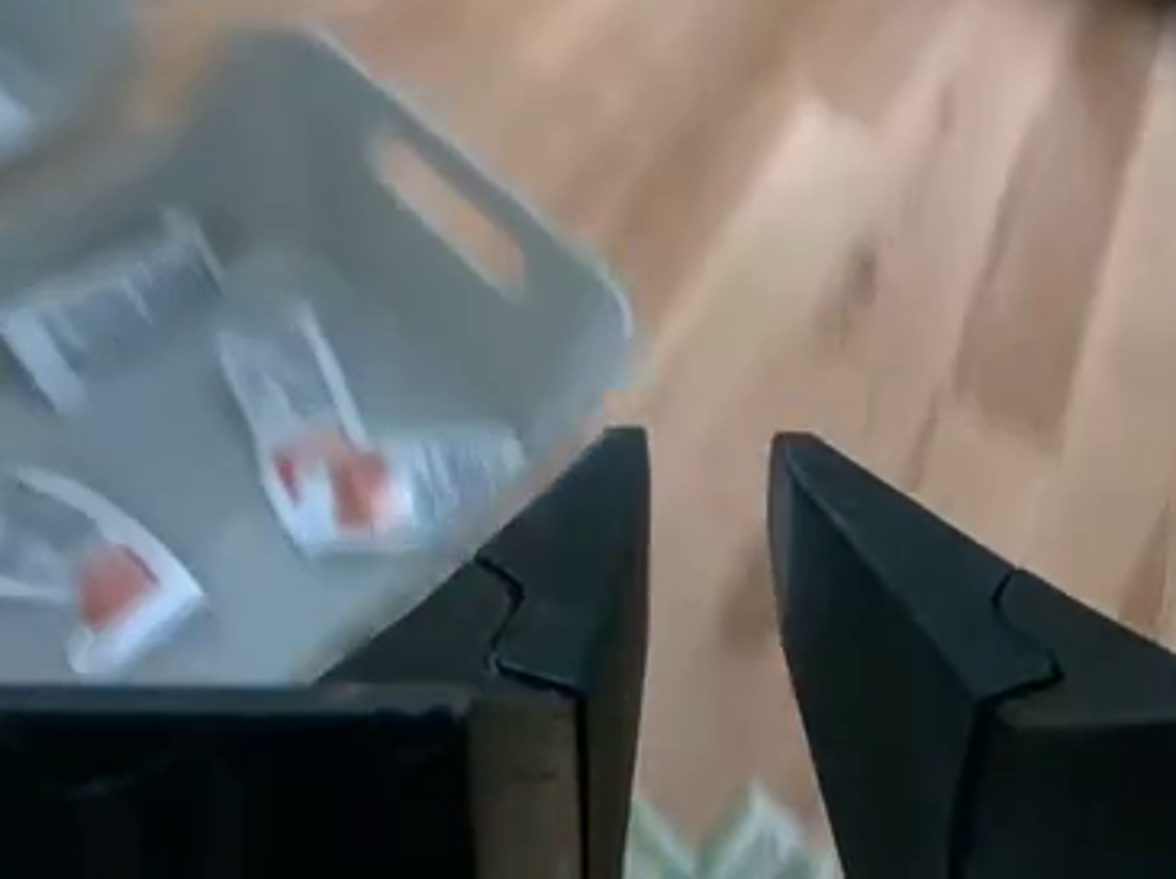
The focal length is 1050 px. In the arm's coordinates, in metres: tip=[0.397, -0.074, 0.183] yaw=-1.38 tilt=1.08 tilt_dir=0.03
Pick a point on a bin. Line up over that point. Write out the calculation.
Bin: at (153, 416)
Where the gripper would land: (445, 863)
Gap right in the image ≈ -0.091 m
Gap up in the image ≈ 0.103 m
Image right, in the arm's axes = (cos(yaw), sin(yaw)) = (cos(-1.38), sin(-1.38)) = (0.190, -0.982)
Image up, in the arm's axes = (-sin(yaw), cos(yaw)) = (0.982, 0.190)
Move = gap right · image right + gap up · image up = -0.091 · (0.190, -0.982) + 0.103 · (0.982, 0.190) = (0.084, 0.109) m
New position = tip + move = (0.397, -0.074) + (0.084, 0.109) = (0.481, 0.035) m
Distance to move = √(0.084² + 0.109²) = 0.138 m
Lined up to begin with (within 0.02 m)? 0.138 ≥ 0.02, so no
